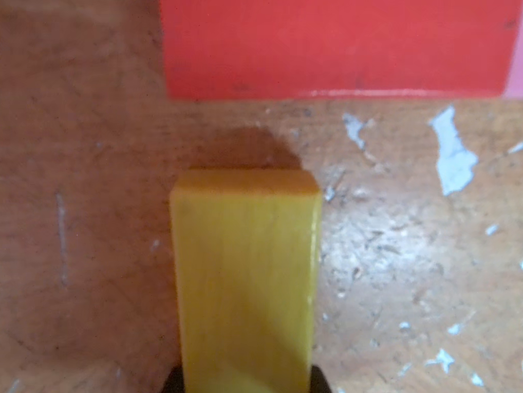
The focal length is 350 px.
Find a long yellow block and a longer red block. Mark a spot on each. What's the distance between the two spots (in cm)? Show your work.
Long yellow block: pixel (245, 217), depth ≈ 6.7 cm
Longer red block: pixel (420, 11), depth ≈ 5.8 cm
Gap across the image ≈ 4.4 cm
Depth gap = 6.7 − 5.8 = 0.9 cm
Total distance = √(gap across the image² + depth gap²) = √(4.4² + 0.9²) = 4.5 cm
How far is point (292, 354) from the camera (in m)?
0.08
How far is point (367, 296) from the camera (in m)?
0.09
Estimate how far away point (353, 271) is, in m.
0.09
